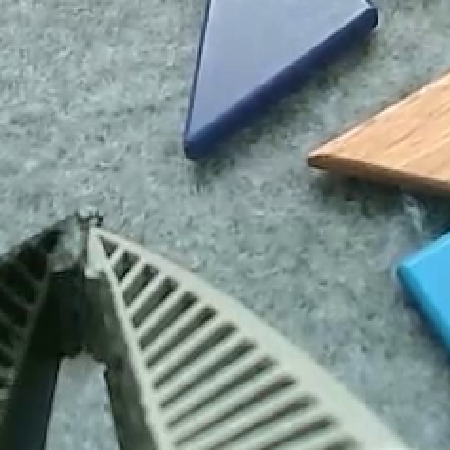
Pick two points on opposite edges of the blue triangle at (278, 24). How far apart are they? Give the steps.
Real span ~ 3.1 cm
Opposite edges: (206, 13), (363, 39)
Span in the image = sqrt((363 - 206)**2 + (39 - 13)**2) = 159 px
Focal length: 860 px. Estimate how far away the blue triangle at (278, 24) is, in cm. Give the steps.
Depth = focal length * real span / span in the image = 860 * 3.1 / 159 = 16.8 cm
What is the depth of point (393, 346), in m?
0.15
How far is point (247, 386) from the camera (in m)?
0.09
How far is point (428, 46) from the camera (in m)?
0.17
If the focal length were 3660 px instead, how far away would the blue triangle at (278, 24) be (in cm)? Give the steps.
Depth = focal length * real span / span in the image = 3660 * 3.1 / 159 = 71.4 cm
